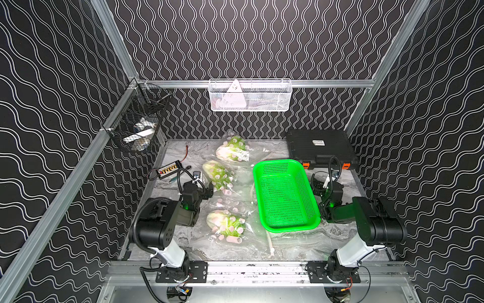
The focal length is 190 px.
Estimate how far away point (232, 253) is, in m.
0.812
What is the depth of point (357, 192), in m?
0.993
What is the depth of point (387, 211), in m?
0.508
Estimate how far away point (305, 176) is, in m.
0.936
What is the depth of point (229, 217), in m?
0.801
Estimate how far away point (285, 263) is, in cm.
79.4
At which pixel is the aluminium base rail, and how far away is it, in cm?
(292, 271), 76.8 cm
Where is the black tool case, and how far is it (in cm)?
(315, 149), 110.1 cm
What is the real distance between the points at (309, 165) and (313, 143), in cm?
15.6
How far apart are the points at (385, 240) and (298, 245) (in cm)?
40.9
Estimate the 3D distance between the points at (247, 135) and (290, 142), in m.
0.287
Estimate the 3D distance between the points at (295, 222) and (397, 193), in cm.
45.3
